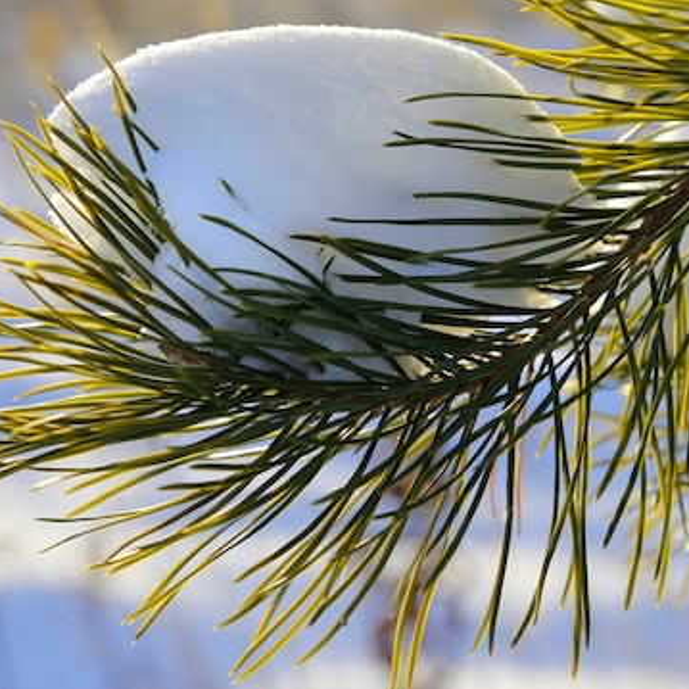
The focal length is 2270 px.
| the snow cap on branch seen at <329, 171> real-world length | 120 millimetres |
